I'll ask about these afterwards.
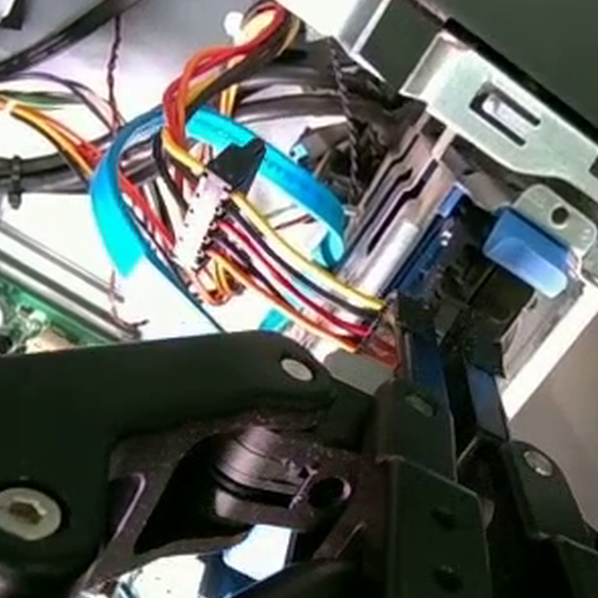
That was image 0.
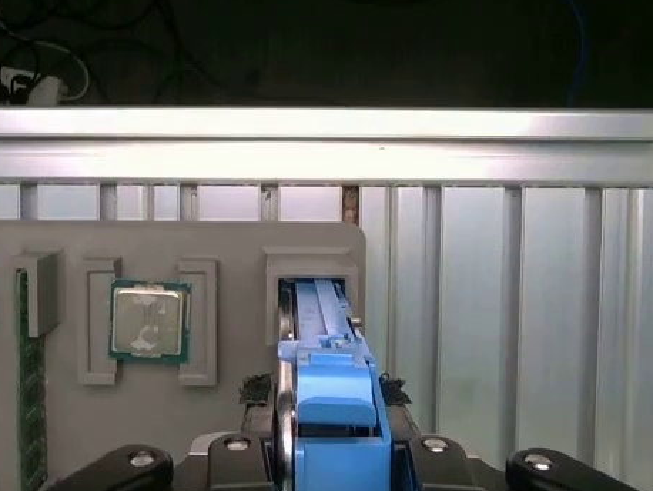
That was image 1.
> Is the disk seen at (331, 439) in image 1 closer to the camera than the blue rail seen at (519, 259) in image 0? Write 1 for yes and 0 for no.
1
